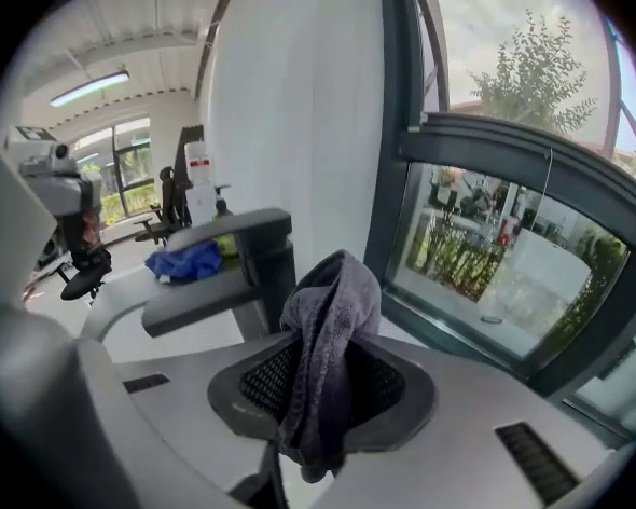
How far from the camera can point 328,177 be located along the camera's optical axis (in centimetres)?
31.4

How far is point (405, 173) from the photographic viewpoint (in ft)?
1.43

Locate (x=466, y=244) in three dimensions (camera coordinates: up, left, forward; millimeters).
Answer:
(31, -463, 400)

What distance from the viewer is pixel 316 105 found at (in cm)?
22.9

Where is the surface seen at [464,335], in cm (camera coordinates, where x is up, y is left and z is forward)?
(-31.6, -55.6, 45.4)

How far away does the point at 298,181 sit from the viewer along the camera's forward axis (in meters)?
0.32

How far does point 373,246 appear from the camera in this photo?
1.695 feet

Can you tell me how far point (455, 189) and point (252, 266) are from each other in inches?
21.95

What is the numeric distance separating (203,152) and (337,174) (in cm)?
171.8

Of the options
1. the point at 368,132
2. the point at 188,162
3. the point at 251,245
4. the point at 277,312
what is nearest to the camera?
the point at 251,245

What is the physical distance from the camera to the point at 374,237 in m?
0.50

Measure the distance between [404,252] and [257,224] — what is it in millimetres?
625

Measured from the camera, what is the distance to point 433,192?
1.416 feet

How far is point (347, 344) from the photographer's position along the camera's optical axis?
0.285 ft

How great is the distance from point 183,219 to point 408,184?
2422 millimetres

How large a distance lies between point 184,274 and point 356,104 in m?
0.54

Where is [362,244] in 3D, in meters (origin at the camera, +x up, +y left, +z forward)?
(0.032, -0.138, 0.491)

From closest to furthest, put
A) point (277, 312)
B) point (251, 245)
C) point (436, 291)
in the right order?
point (251, 245), point (277, 312), point (436, 291)

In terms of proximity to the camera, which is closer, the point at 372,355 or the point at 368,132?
the point at 372,355

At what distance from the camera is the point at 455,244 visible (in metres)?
0.43

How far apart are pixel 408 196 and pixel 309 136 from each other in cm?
40.0

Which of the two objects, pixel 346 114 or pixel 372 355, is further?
pixel 346 114

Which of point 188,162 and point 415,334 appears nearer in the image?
point 415,334
